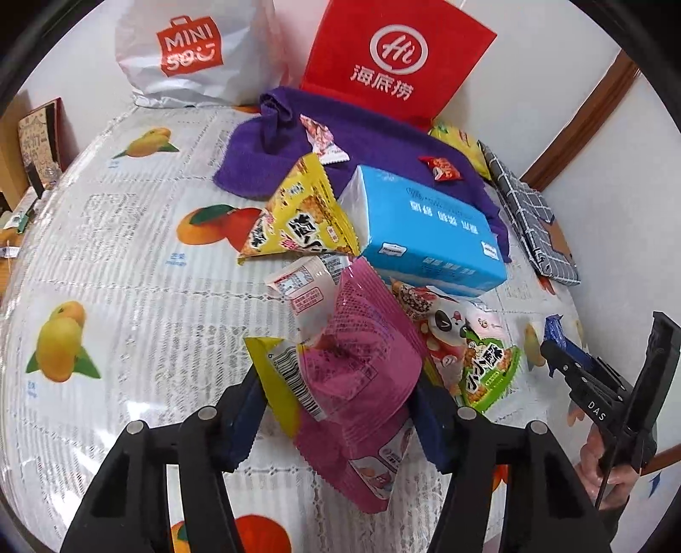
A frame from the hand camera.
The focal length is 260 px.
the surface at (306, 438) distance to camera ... 94 mm
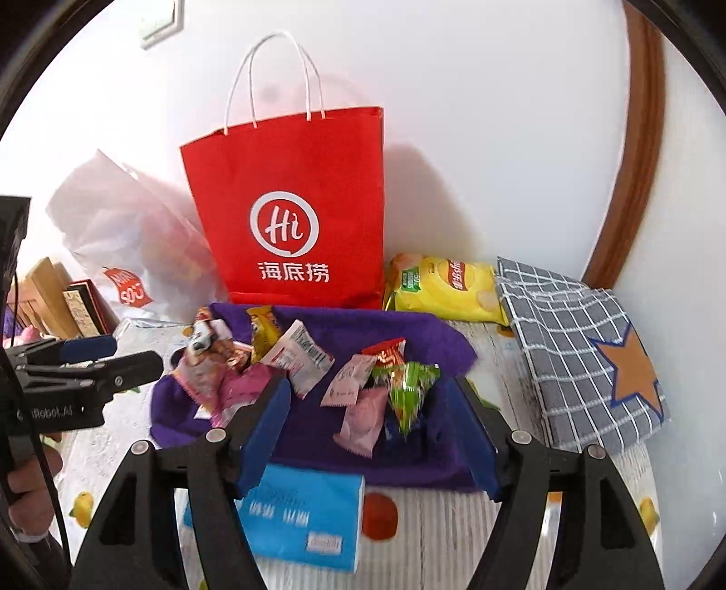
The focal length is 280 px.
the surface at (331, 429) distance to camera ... 279 mm
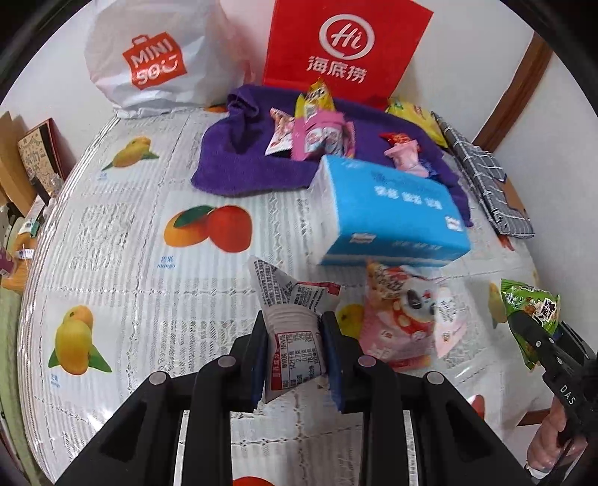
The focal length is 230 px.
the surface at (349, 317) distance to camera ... 184 mm
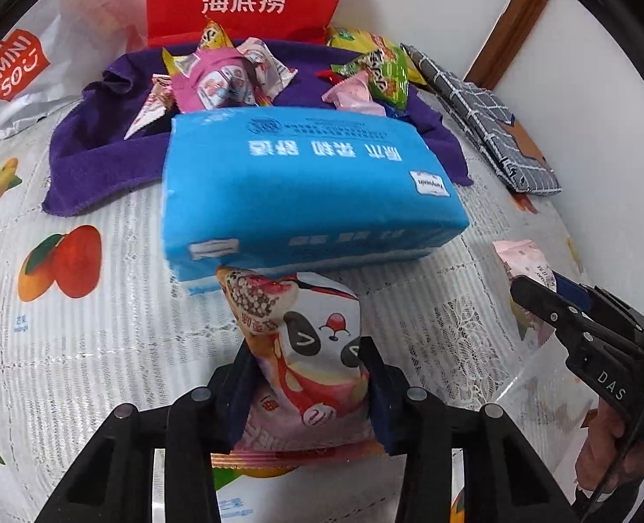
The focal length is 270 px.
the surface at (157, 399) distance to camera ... 100 mm
